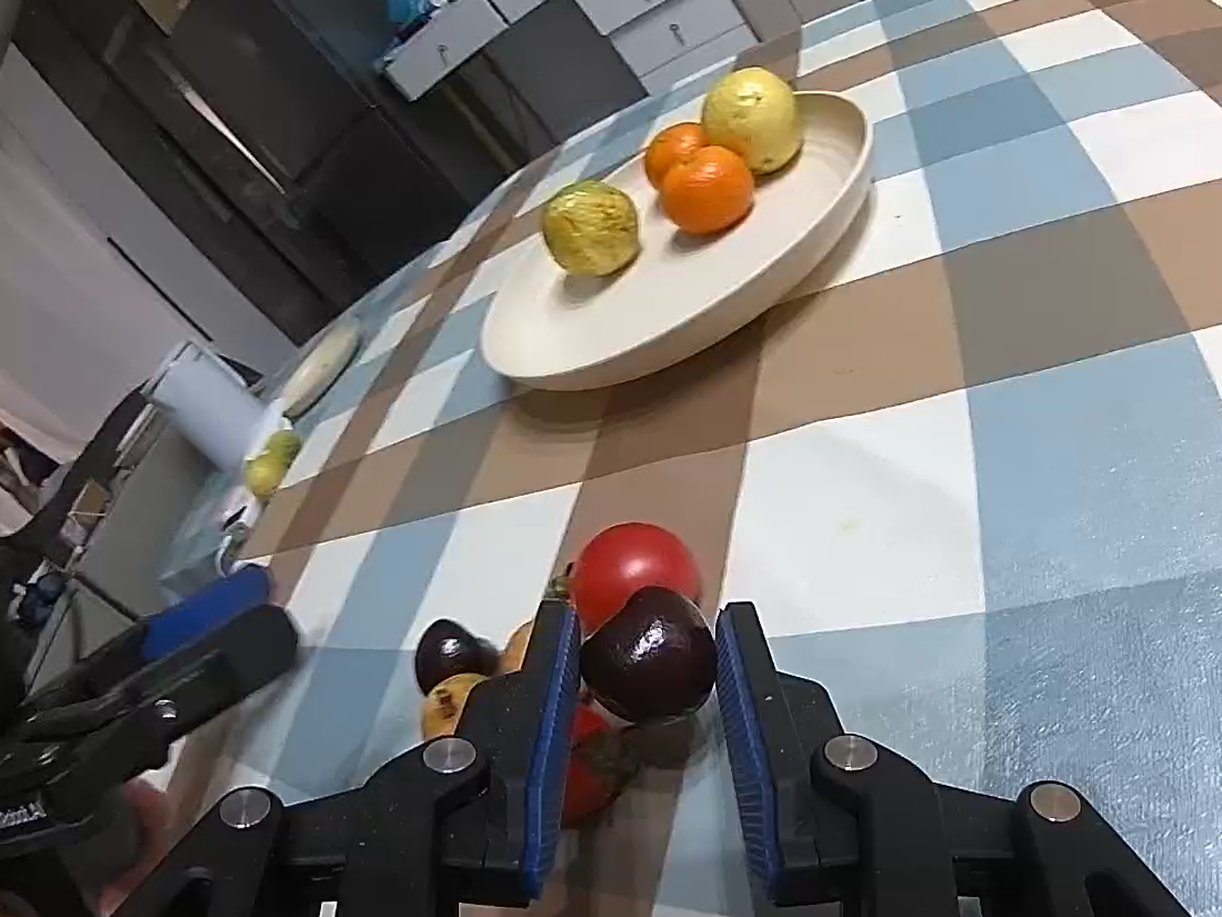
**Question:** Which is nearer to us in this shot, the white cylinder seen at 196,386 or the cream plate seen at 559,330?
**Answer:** The cream plate

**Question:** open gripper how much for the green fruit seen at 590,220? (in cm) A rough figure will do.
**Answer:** 4 centimeters

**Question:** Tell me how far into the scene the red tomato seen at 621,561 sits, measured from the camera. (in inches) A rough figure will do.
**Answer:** 6 inches

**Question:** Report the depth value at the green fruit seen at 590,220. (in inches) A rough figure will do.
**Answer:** 12 inches

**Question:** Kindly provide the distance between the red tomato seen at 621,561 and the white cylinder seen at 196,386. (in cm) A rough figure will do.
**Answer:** 114 centimeters

